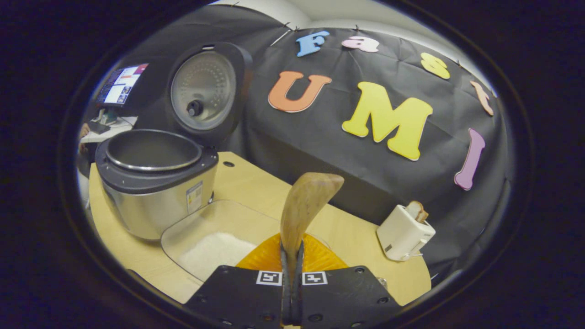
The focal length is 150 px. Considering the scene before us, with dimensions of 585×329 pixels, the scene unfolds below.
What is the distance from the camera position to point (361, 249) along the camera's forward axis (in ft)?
1.189

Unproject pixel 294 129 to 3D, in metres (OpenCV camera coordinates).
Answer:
(0.018, -0.271, 0.697)

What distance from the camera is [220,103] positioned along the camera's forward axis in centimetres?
24.2

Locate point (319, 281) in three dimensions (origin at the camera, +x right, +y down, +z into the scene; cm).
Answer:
(1.6, 6.3, 6.2)

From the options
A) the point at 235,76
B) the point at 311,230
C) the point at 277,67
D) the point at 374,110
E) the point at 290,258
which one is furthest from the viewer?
the point at 277,67

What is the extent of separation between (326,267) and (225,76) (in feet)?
1.122

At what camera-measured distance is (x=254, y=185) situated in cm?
53.9

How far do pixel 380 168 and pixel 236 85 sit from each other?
565mm

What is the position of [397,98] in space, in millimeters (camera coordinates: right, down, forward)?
(464, -390, 440)

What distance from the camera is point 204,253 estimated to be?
0.200 metres

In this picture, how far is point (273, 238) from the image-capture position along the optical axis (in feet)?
0.407

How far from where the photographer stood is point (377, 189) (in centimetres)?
53.8

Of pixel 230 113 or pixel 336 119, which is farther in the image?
pixel 336 119

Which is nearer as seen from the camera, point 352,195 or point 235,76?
point 235,76

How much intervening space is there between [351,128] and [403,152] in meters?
0.248

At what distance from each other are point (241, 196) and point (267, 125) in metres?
0.520

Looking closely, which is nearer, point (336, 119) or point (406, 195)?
point (406, 195)

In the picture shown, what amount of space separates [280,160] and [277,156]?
0.032 metres

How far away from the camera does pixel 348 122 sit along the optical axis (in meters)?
0.571

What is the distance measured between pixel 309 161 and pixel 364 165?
242 millimetres

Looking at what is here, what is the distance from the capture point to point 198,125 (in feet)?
0.919

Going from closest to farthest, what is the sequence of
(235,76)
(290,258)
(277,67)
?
(290,258), (235,76), (277,67)

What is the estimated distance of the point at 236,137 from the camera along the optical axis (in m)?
0.928
